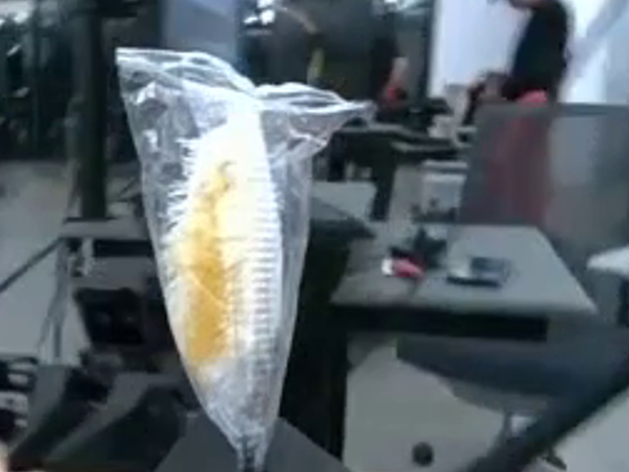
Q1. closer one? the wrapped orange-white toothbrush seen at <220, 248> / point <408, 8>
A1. It looks like the wrapped orange-white toothbrush seen at <220, 248> is nearer.

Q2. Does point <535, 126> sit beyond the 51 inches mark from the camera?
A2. yes

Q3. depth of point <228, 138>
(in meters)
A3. I'd estimate 0.125 meters.

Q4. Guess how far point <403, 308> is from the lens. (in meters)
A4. Estimated at 1.182 meters.

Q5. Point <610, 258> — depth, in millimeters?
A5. 2017 millimeters, roughly.

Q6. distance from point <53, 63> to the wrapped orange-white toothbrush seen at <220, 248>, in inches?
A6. My estimate is 212.0 inches.

